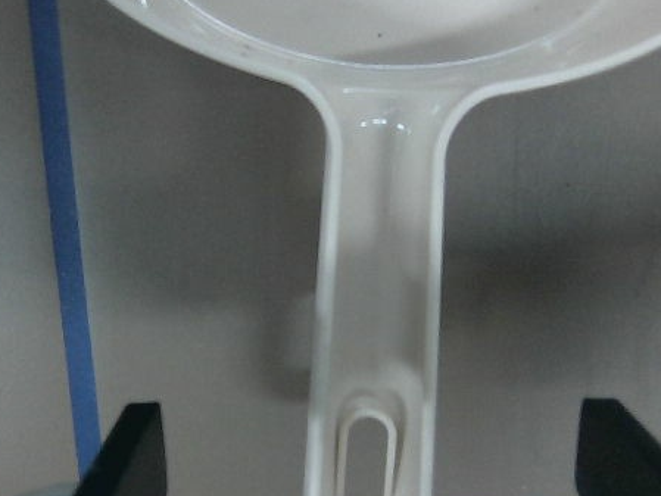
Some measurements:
From the viewpoint of this photo, the surface at [87, 81] is 24.1 cm away.
From the viewpoint of this photo, the surface at [124, 455] is 11.6 cm away.
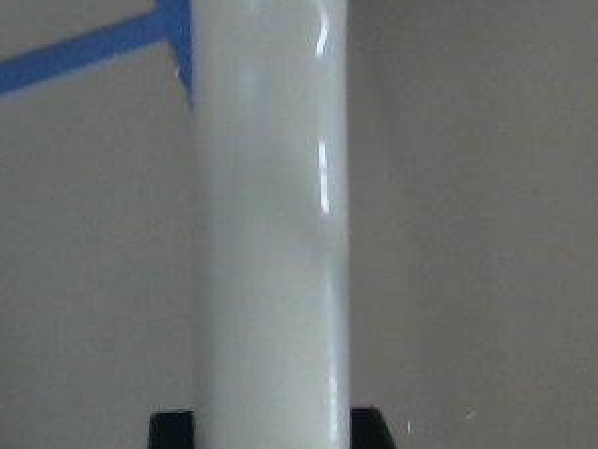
From the viewpoint of this photo, the surface at [117, 347] is 30.8 cm away.
From the viewpoint of this photo, the surface at [230, 323] is 11.8 cm away.
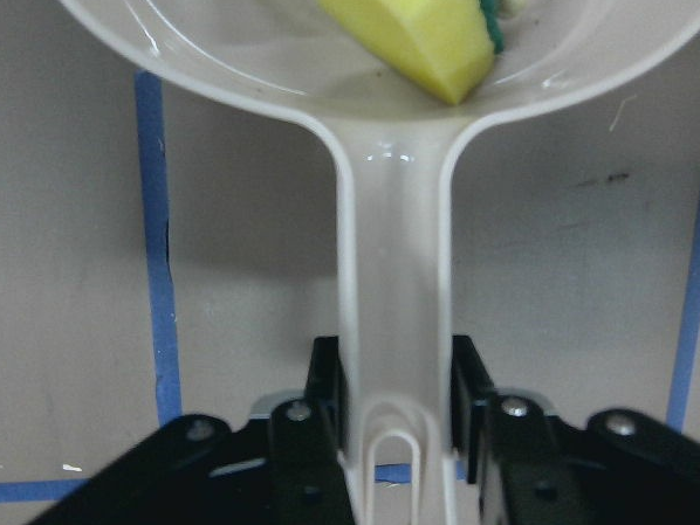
From the viewpoint of this photo, the surface at [660, 379] is 25.0 cm away.
From the viewpoint of this photo, the surface at [100, 98] is 20.9 cm away.
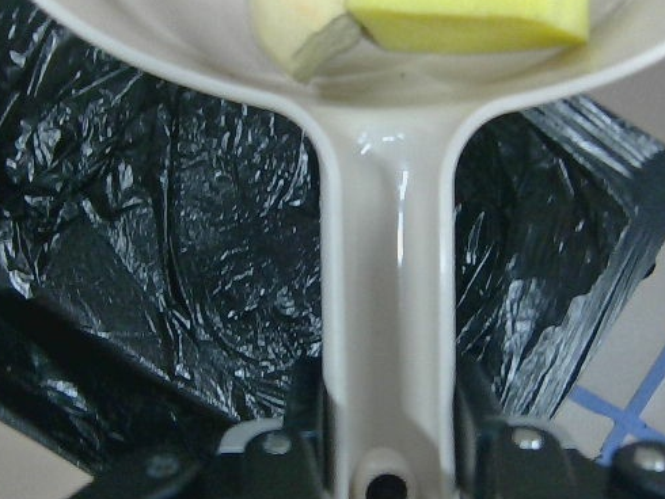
From the viewpoint of this photo, the surface at [367, 82] is 17.7 cm away.
From the viewpoint of this photo, the surface at [193, 8] is 18.1 cm away.
